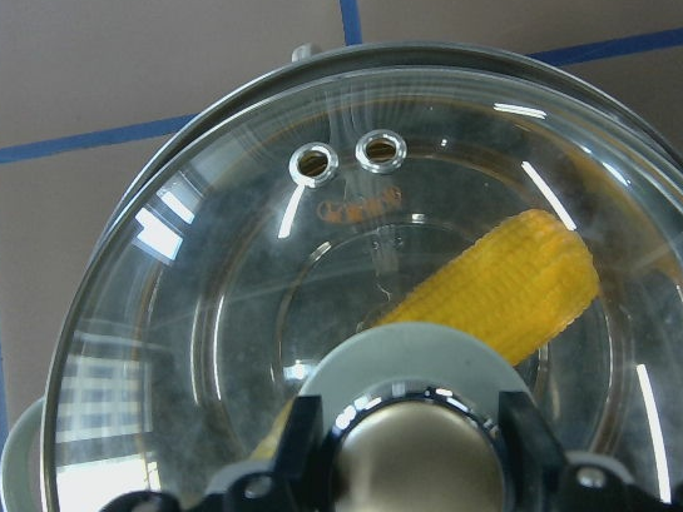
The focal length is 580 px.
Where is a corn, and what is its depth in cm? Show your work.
Pixel: (521, 283)
Edge pixels: (459, 255), (532, 351)
Size in pixels = √((532 - 459)² + (351 - 255)²) = 121 px
Actual size ≈ 4.8 cm
Depth = focal length × actual size / size in pixels = 580 × 4.8 / 121 = 23.0 cm
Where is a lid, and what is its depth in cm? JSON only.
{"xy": [159, 361], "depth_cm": 22.2}
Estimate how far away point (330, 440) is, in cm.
13.4
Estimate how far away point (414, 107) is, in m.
0.21
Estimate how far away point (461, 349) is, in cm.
15.6
